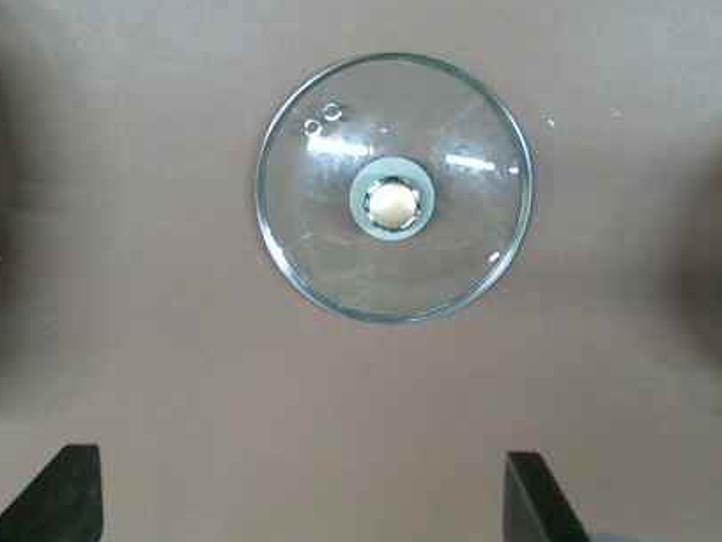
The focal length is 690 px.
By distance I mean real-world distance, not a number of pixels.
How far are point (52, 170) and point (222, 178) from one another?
0.152 m

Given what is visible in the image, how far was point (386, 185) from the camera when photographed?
21.68 inches

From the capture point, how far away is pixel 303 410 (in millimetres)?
658

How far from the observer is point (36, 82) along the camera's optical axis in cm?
57.6

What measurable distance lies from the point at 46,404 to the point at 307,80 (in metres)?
0.396

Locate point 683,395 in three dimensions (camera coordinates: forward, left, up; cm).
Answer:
(65.1, -30.1, -11.6)

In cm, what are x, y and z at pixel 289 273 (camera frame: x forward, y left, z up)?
(62.0, 6.5, -0.2)

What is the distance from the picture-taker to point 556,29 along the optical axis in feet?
1.847

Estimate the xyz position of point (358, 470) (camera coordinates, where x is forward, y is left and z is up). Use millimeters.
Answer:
(675, 3, -191)

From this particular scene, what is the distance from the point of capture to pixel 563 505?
5.11 inches

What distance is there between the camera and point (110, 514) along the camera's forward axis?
2.268ft

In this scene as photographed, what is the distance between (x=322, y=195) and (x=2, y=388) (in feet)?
1.188

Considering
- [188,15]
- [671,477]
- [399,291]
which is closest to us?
[188,15]

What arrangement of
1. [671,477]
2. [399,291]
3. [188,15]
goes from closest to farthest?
[188,15] → [399,291] → [671,477]

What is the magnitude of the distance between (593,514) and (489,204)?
32.7 centimetres

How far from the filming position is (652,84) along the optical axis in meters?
0.575

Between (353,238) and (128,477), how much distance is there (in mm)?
327

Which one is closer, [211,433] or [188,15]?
[188,15]

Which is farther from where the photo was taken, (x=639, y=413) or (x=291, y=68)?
(x=639, y=413)

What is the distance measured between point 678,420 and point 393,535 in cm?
29.5

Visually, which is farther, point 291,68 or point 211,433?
point 211,433

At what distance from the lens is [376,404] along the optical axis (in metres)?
0.656

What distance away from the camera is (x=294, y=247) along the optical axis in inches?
24.23
